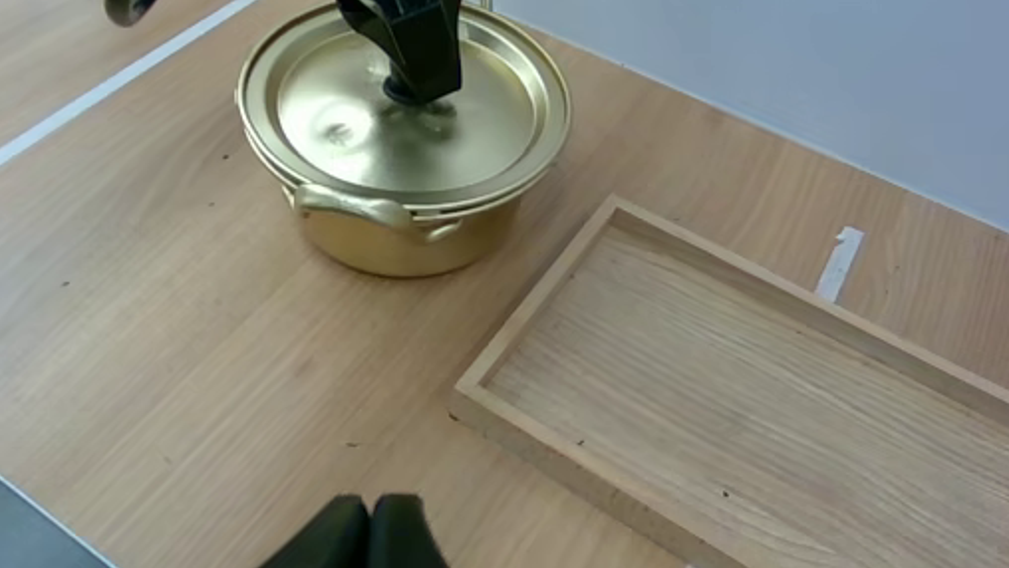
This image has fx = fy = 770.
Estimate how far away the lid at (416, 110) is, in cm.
39.0
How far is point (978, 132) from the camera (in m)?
0.445
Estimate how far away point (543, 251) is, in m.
0.438
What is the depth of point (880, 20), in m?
0.435
